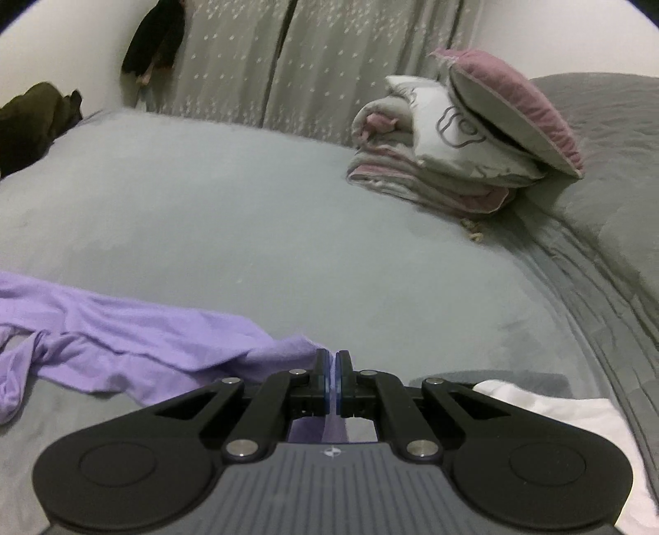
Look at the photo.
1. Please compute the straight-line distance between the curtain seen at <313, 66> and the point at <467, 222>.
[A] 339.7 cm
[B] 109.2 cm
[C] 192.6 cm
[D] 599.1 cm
[C]
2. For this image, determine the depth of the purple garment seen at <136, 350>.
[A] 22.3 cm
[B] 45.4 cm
[A]
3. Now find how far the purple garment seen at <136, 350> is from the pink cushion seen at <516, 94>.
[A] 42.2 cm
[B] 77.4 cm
[B]
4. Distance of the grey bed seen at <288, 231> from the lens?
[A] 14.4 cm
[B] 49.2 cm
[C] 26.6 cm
[B]
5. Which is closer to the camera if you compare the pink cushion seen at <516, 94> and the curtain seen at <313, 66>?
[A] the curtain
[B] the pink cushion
[B]
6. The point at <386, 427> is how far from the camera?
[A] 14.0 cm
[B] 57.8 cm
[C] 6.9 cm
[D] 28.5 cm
[C]
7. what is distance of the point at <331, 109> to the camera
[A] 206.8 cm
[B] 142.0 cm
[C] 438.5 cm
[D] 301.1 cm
[A]
